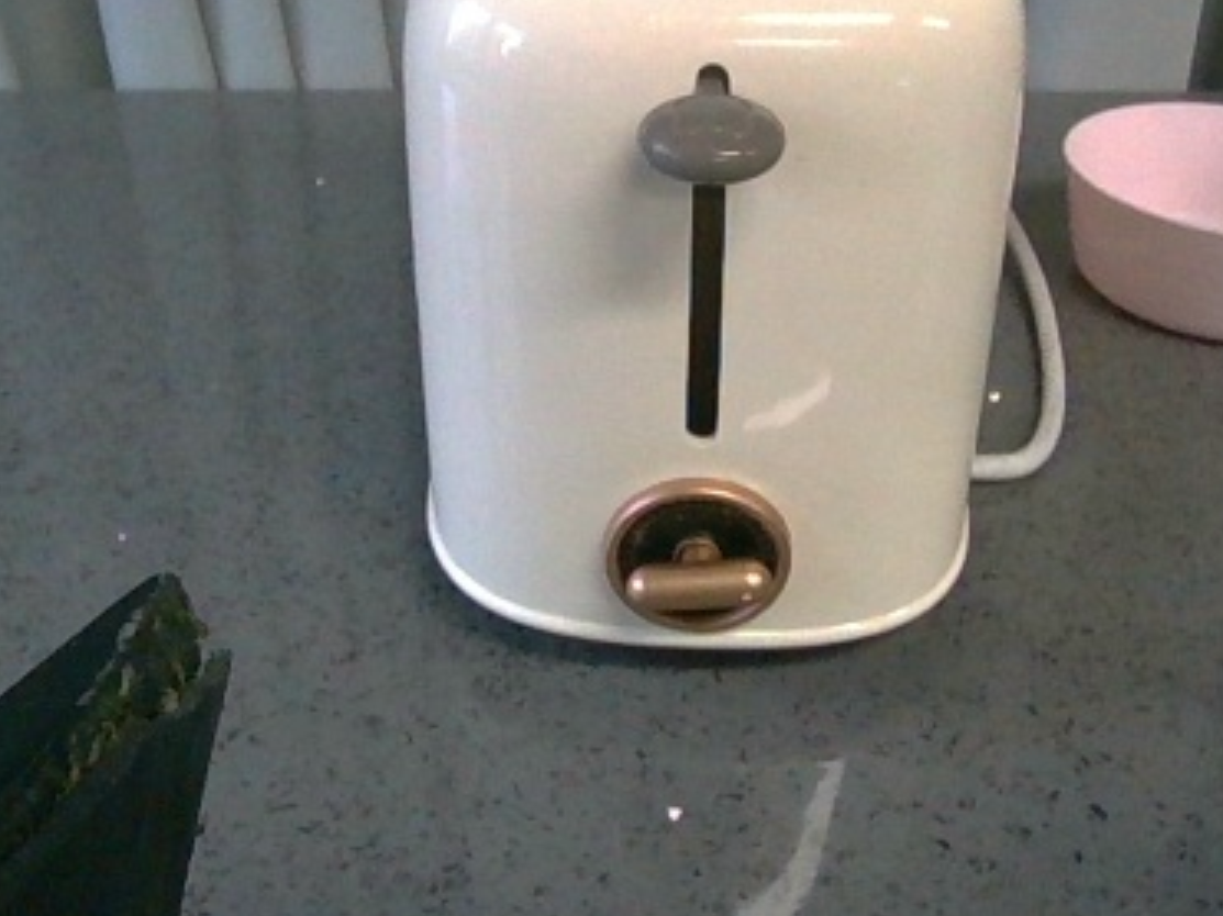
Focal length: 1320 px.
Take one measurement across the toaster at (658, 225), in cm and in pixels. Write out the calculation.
Actual size ~ 11.5 cm
Endpoints: (413, 225), (1003, 225)
Size in the image = 1003 - 413 = 590 px
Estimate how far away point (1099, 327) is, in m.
0.439
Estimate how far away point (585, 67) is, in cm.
22.9
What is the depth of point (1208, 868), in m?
0.256
